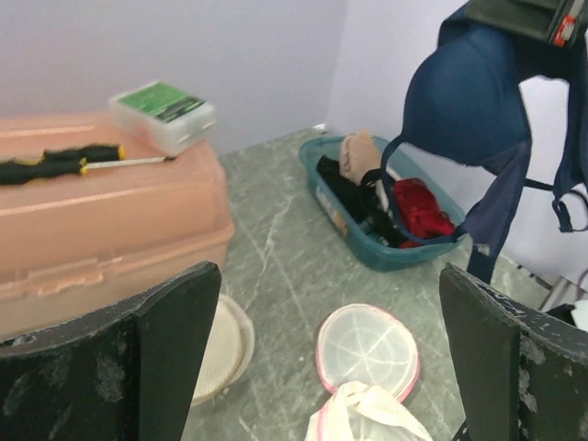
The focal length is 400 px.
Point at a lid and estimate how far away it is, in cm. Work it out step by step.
Location: (366, 344)
Endpoints: (317, 344), (418, 356)
Size in pixels = √((418 − 317)² + (356 − 344)²) = 102 px
True size ≈ 15.0 cm
Distance from the camera = focal length × true size ÷ size in pixels = 400 × 15.0 ÷ 102 = 58.8 cm
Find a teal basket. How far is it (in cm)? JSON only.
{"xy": [381, 257], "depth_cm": 70.0}
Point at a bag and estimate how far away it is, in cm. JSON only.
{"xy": [363, 413], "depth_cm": 48.5}
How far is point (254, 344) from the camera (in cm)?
57.8
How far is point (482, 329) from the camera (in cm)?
10.2
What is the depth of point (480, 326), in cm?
10.3
